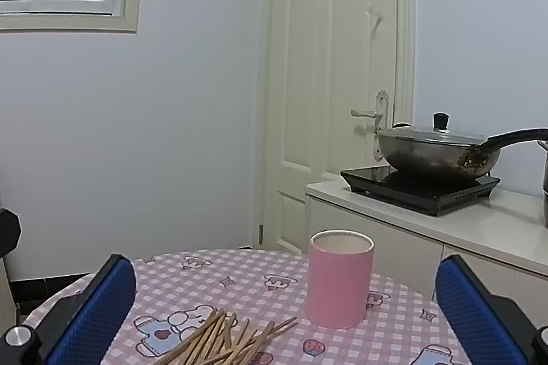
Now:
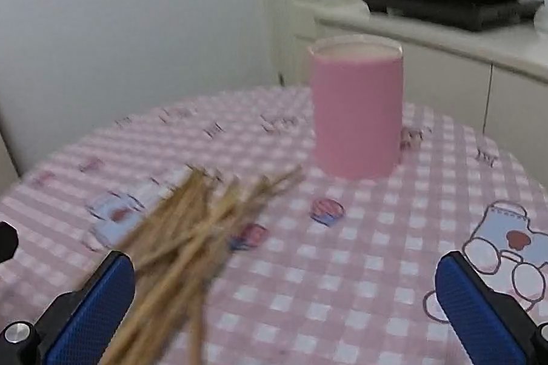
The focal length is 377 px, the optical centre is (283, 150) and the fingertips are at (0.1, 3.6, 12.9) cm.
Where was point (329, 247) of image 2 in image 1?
out of view
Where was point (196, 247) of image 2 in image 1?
[227, 364]
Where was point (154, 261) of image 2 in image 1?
out of view
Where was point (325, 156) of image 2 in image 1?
[312, 312]
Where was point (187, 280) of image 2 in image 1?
out of view
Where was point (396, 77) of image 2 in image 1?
[368, 262]
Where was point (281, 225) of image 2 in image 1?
[282, 354]
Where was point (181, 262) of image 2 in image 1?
out of view
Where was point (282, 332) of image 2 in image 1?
out of view
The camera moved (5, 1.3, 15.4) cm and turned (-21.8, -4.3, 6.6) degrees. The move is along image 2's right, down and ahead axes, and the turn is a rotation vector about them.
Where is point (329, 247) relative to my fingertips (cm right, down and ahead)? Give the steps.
Same point in image 1: out of view, so can't triangulate
Depth ≈ 25.8 cm
Right of the camera ≈ 3.2 cm
Down from the camera ≈ 6.8 cm
Offset = (right, down, depth) - fingertips = (3.2, 6.8, 25.8) - (0.1, 3.6, 12.9) = (3.1, 3.2, 12.9) cm
Would closing now pinch that exact spot? no
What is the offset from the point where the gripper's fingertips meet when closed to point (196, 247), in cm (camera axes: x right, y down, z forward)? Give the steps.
Same point in image 1: (227, 364)
Lens distortion: significant, but it mostly cancels in the depth
With the camera's turn undone = (227, 364) rotated by (21.8, 4.3, -6.6) degrees = (275, 204)
Disparity in x = 275 - 196 = 79 px
Pixels from centre = 275 - 283 = -8 px
Depth = (focal length · move right - pixels from centre · move ahead) / disparity = (377 · 5 - (-8) · 15.4) / 79 = (1885 - (-123.2)) / 79 = 2008.2 / 79 = 25.4 cm
Right of the camera ≈ -6.2 cm
Down from the camera ≈ 6.8 cm
Offset = (right, down, depth) - fingertips = (-6.2, 6.8, 25.4) - (0.1, 3.6, 12.9) = (-6.3, 3.2, 12.5) cm
Would closing now pinch that exact spot? no
